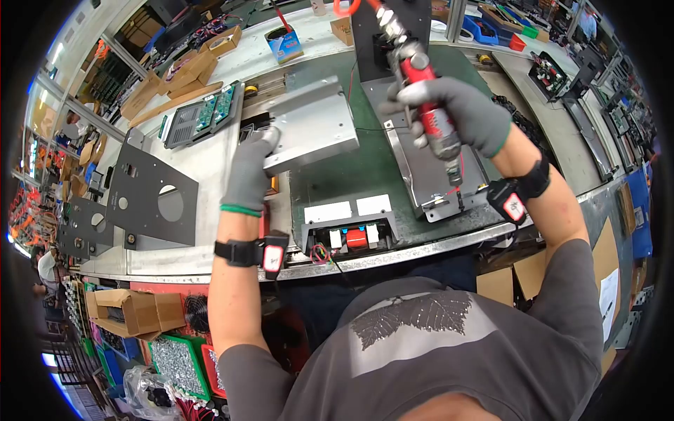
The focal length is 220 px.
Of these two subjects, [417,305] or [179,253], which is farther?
[179,253]

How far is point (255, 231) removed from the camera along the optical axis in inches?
11.22

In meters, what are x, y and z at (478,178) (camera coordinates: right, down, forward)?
(0.294, -0.065, 0.376)

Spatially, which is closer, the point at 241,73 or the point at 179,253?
the point at 179,253

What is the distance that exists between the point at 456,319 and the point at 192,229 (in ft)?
1.943

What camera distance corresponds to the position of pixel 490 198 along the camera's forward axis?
210mm

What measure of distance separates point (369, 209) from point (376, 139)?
215mm

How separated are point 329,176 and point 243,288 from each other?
11.00 inches

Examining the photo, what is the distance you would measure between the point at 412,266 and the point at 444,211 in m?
0.261

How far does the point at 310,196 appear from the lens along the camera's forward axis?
438 mm

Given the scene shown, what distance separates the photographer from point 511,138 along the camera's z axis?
17.0 centimetres

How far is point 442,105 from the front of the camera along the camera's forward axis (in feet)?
0.646

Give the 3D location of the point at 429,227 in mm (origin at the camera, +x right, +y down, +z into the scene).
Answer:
(177, 33, 387)

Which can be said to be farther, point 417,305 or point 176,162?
point 176,162

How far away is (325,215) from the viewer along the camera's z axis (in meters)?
0.306

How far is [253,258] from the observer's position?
0.274 m

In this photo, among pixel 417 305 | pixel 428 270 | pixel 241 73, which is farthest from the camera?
pixel 241 73

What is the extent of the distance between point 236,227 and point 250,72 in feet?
2.107

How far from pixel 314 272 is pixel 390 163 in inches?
10.50

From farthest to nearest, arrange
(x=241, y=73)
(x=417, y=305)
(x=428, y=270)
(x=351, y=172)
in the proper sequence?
(x=241, y=73)
(x=428, y=270)
(x=351, y=172)
(x=417, y=305)

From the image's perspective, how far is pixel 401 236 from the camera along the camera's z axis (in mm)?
392

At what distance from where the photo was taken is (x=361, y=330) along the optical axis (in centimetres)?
24.6

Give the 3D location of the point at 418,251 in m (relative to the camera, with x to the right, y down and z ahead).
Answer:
(0.154, 0.080, 0.381)
